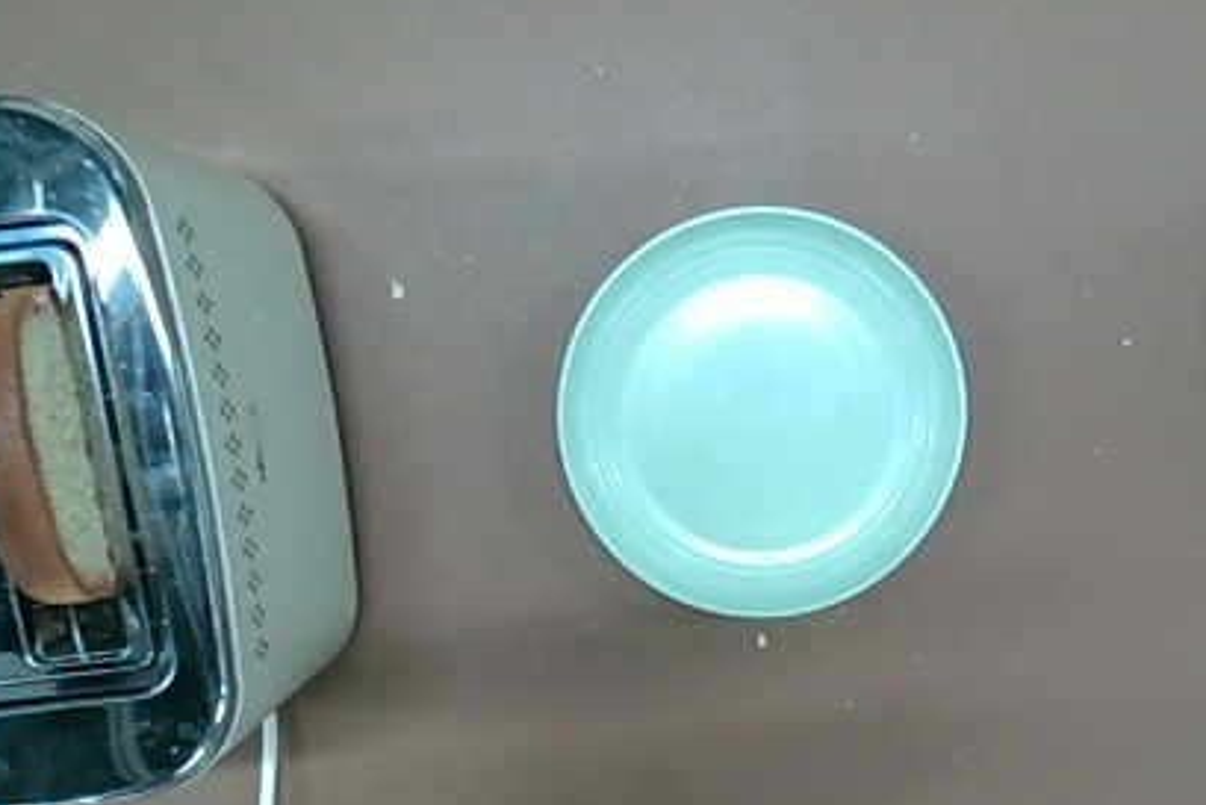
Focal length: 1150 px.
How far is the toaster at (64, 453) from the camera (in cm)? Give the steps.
Real size: about 24.3 cm
Endpoints: (48, 103), (80, 804)
Size in the image = sqrt((80 - 48)^2 + (804 - 103)^2) = 702 px
Depth = focal length * real size / size in the image = 1150 * 24.3 / 702 = 39.8 cm
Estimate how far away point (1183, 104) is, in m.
0.56
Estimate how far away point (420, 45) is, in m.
0.54
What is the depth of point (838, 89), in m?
0.55
